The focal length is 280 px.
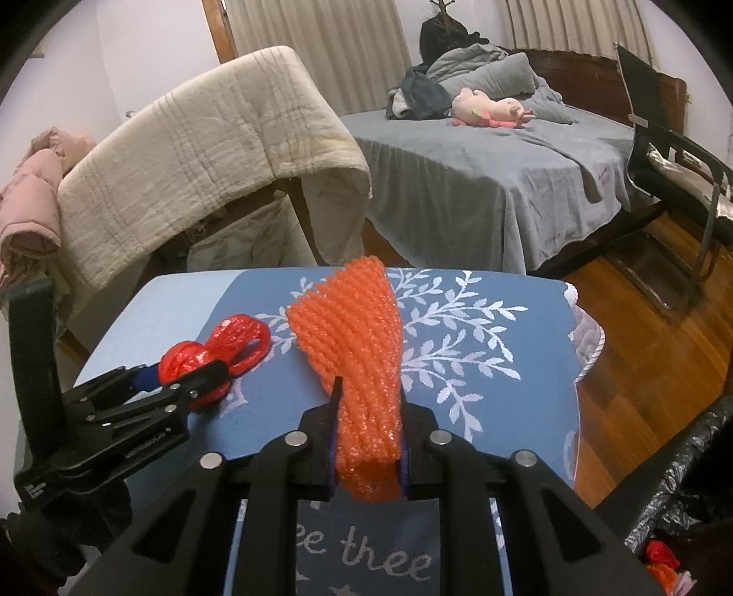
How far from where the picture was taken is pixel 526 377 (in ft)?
0.48

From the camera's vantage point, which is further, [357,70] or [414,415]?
[357,70]

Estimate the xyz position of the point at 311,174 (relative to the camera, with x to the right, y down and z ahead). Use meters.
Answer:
(-0.103, -0.256, 0.470)

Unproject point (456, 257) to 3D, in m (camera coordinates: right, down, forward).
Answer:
(0.257, -0.159, 0.771)

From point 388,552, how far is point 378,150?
1154mm

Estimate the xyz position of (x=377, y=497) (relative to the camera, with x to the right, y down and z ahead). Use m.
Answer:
(0.004, 0.068, 0.088)

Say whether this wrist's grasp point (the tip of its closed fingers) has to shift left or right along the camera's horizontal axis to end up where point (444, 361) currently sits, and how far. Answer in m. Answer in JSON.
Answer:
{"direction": "right", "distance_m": 0.047}

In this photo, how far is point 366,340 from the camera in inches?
5.22

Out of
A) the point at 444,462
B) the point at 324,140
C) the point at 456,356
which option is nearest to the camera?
the point at 444,462

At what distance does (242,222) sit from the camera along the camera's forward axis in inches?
69.47

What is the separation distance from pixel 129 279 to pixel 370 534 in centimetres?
191.4

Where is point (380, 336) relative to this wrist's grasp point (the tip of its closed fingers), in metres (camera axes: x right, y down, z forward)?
(0.005, -0.025, 0.006)

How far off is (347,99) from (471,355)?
8.401ft

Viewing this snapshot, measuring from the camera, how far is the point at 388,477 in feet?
0.26

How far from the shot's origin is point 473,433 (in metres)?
0.13

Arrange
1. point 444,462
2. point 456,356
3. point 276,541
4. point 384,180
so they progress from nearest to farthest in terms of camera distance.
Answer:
1. point 276,541
2. point 444,462
3. point 456,356
4. point 384,180

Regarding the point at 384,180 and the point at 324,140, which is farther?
the point at 384,180

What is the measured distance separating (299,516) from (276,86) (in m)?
0.56

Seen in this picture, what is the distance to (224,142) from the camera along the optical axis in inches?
15.26

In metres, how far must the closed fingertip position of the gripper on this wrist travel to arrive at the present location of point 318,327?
0.05

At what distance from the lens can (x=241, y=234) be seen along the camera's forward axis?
5.377ft

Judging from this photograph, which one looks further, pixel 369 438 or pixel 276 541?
pixel 369 438

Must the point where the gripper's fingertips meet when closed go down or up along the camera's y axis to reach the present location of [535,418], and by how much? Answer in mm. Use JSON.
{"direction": "down", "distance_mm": 22}

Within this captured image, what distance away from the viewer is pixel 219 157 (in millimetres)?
399

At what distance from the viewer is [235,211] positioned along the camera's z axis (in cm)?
197.8

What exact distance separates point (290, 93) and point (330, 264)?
37.3 centimetres

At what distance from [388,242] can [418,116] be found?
674 millimetres
